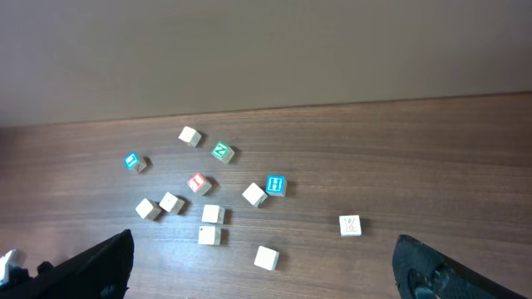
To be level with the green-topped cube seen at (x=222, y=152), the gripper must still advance 40.5 centimetres.
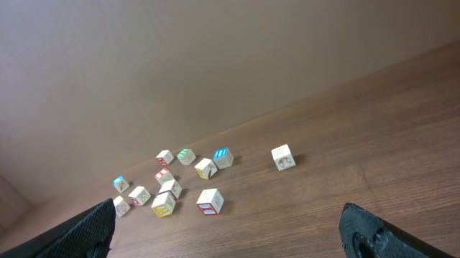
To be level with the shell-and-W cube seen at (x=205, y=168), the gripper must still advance 32.3 centimetres.
